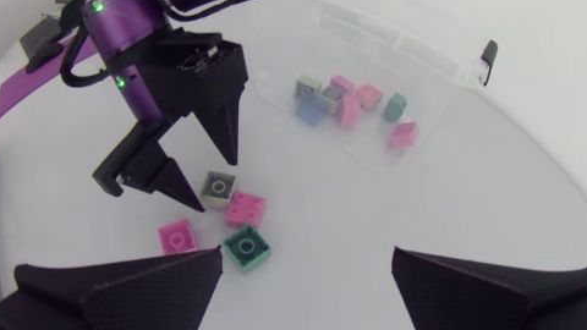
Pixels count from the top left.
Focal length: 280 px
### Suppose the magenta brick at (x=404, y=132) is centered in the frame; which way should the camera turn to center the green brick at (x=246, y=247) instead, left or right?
left

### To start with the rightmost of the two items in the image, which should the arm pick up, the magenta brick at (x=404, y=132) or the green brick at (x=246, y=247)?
the magenta brick

